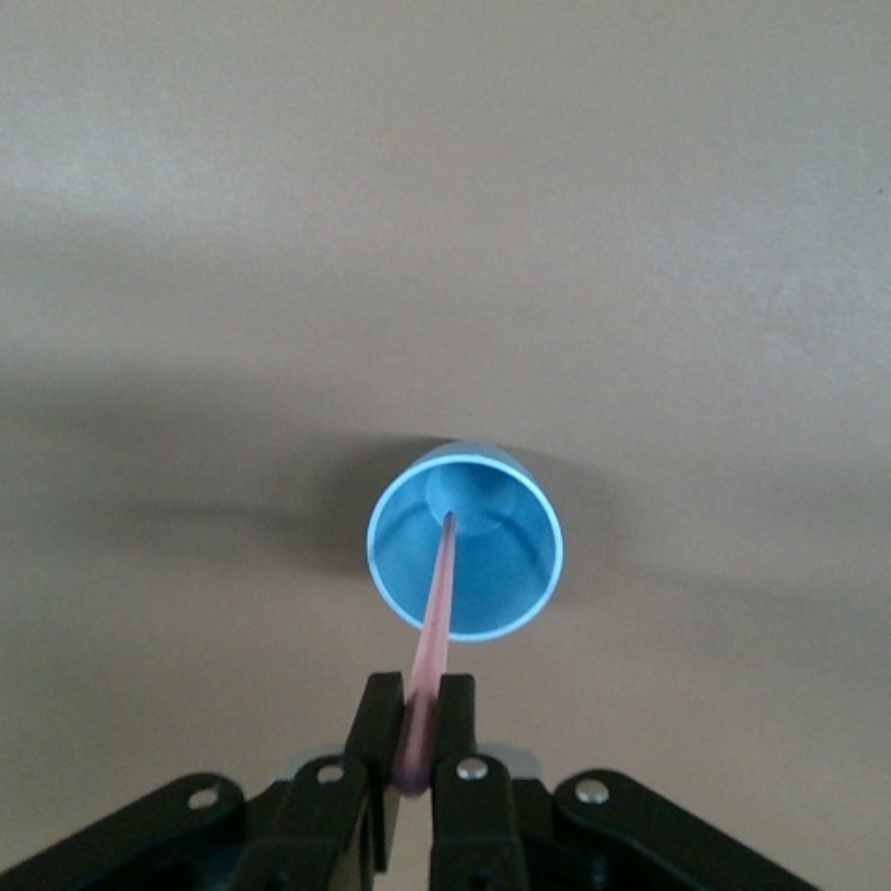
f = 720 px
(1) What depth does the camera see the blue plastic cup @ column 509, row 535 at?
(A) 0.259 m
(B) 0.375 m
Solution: B
